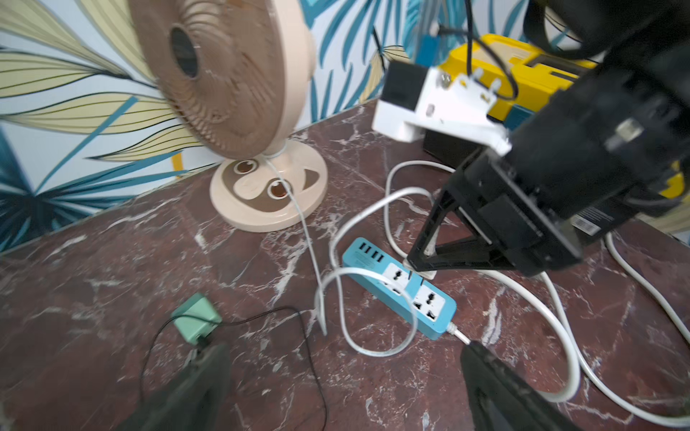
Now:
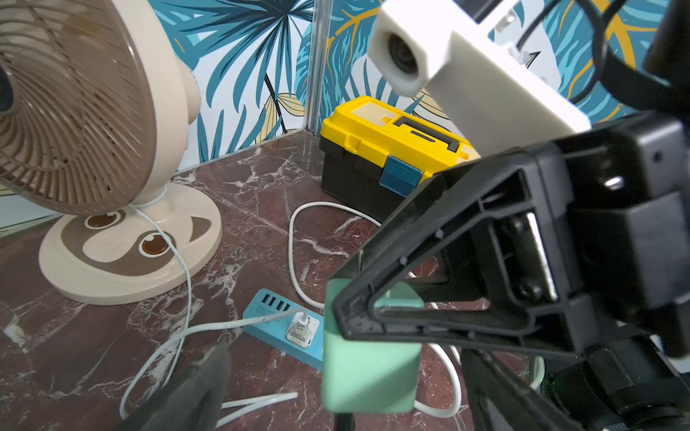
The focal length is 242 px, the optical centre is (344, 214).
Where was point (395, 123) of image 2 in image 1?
[526, 64]
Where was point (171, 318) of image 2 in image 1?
[288, 249]
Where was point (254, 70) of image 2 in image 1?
[362, 24]
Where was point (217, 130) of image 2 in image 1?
[326, 91]
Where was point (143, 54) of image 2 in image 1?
[279, 14]
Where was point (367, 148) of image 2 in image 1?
hidden
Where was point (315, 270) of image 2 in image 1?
[409, 229]
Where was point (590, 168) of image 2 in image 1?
moved
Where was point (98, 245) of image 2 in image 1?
[243, 186]
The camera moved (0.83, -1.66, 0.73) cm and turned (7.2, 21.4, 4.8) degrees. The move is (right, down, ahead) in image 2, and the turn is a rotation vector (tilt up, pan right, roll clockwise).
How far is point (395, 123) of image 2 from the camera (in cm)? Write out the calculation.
In image 1: (526, 64)
Lens distortion: small, but non-square pixels can throw off triangulation
Depth by eye ≈ 47.1 cm
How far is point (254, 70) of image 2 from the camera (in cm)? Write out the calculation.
In image 1: (362, 24)
Lens distortion: small, but non-square pixels can throw off triangulation
Depth by eye ≈ 57.5 cm
